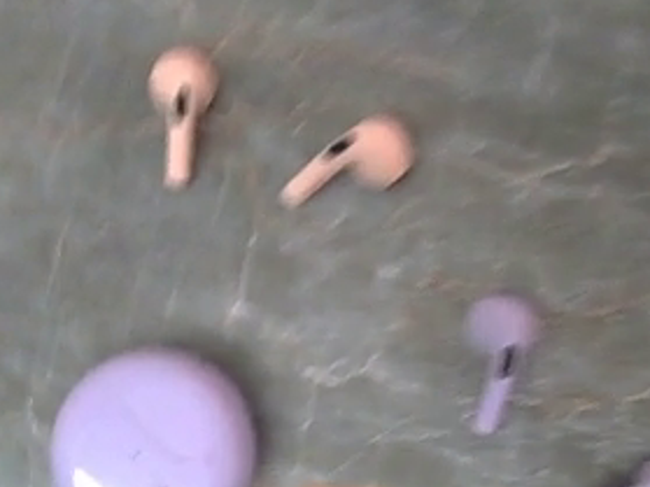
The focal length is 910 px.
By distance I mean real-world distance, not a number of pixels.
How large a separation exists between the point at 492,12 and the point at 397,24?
0.079ft

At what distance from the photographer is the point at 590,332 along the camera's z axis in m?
0.216

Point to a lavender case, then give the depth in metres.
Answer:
(152, 448), 0.208 metres

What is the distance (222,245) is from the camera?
0.769 ft

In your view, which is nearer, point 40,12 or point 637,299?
point 637,299

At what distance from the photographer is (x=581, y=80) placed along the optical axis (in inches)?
8.91

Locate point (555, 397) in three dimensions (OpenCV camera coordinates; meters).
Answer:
(0.056, 0.037, 0.215)

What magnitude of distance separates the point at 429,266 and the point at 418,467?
1.94 inches

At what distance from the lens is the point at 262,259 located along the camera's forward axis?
0.232 m

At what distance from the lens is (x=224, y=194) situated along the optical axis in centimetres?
23.6

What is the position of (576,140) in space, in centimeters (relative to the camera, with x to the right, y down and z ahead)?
(6.2, -2.5, 22.4)

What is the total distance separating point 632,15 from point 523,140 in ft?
0.135

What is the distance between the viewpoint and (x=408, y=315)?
224mm

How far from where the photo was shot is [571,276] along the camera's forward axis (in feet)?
0.719

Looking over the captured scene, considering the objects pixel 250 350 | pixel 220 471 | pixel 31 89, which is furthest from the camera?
pixel 31 89

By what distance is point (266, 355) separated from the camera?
22.8 centimetres

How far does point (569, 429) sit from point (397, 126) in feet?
0.282
